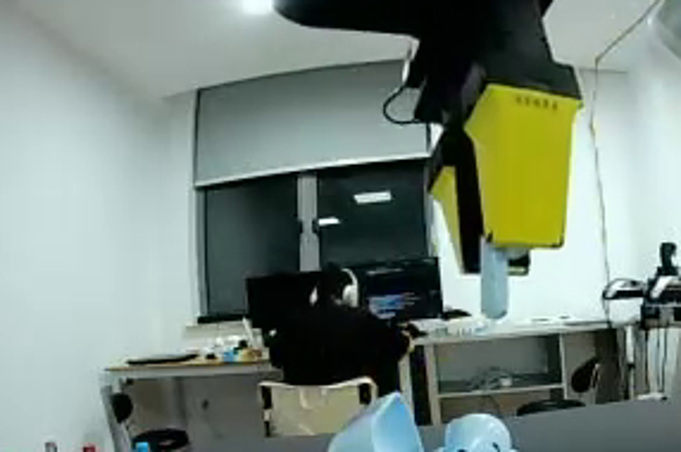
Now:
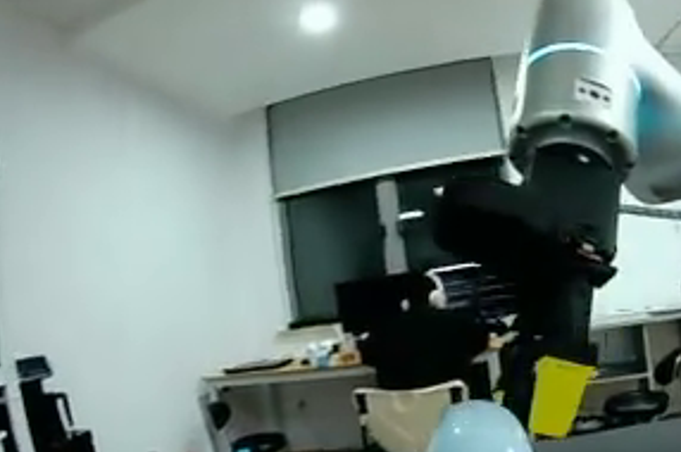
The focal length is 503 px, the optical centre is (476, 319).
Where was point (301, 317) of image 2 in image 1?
[209, 312]
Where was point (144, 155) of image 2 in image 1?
[69, 126]
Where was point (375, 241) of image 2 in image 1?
[290, 238]
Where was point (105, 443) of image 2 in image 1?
[2, 427]
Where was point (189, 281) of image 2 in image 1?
[100, 264]
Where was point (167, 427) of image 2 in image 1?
[67, 415]
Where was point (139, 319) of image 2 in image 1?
[46, 298]
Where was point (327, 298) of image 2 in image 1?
[237, 293]
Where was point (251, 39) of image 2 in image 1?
[191, 15]
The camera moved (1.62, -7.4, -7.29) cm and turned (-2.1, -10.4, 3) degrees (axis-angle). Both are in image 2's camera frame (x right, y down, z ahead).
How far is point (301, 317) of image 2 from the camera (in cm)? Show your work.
Match in image 1: (209, 312)
Lens distortion: too large to triangulate
Depth ≈ 334.3 cm
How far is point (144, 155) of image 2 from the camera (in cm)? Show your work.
Match in image 1: (69, 126)
Lens distortion: too large to triangulate
Depth ≈ 220.4 cm
